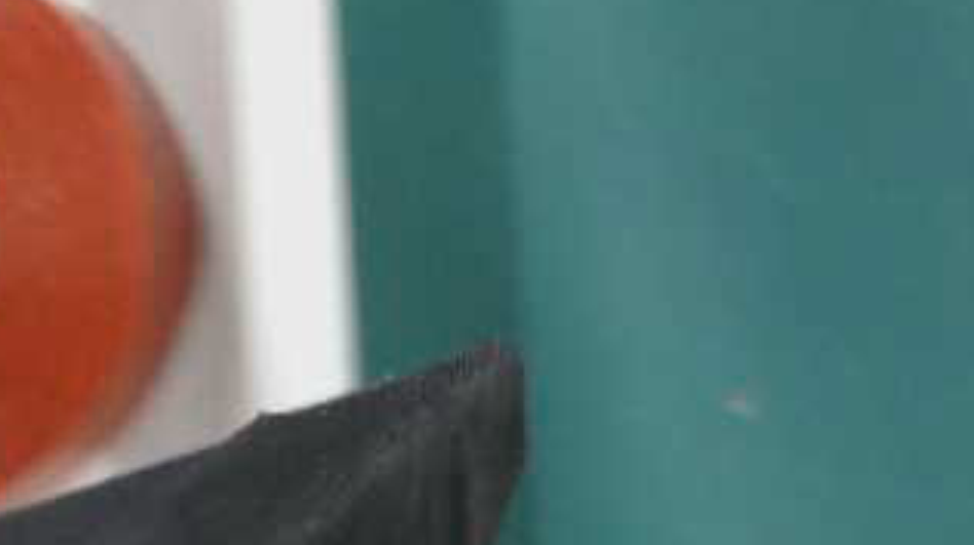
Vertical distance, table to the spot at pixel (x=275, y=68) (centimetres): 2.8
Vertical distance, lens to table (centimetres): 24.1
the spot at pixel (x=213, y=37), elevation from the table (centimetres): 0.0
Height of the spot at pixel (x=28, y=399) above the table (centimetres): 1.9
